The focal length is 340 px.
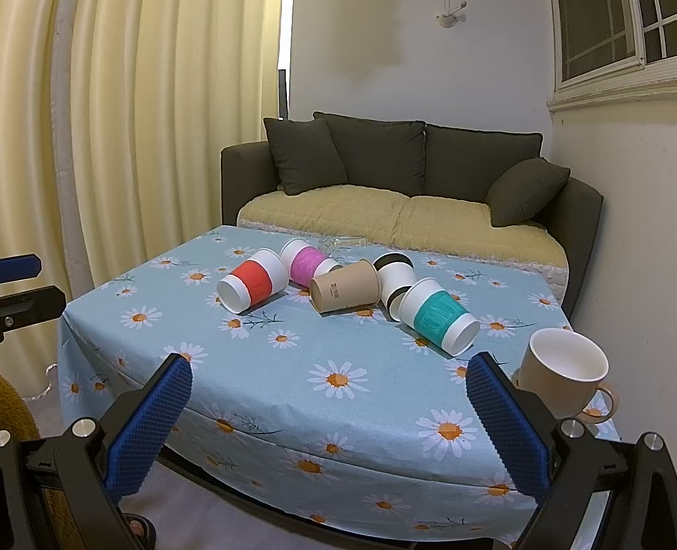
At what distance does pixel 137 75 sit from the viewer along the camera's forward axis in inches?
33.13

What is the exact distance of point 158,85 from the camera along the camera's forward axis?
942 millimetres

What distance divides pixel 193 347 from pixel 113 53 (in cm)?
99.7

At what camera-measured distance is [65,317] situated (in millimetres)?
429

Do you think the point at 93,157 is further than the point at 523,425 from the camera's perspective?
Yes

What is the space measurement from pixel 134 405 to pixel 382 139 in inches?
59.88

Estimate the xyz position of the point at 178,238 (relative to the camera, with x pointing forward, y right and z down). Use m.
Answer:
(1.249, -0.638, -0.141)

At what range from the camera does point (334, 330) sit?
0.453 m

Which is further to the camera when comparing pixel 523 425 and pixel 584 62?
pixel 584 62

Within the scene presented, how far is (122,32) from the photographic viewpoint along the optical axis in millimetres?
707

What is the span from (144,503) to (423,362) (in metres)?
0.646

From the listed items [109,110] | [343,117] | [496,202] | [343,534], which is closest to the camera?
[343,534]

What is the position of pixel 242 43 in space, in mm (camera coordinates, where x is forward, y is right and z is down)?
(1296, -449, -1096)

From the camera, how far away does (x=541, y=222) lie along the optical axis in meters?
1.100

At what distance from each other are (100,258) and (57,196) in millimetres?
286

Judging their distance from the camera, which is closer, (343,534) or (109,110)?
(343,534)

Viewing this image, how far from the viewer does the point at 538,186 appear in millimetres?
980

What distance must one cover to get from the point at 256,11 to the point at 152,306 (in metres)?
1.642

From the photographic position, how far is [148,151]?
1.014m

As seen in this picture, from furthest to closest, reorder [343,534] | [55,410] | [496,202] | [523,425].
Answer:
[496,202]
[55,410]
[343,534]
[523,425]

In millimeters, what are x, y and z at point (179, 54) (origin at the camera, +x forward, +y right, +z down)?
(991, -600, -838)

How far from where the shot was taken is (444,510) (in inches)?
11.91

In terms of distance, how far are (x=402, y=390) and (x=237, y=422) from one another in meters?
0.181
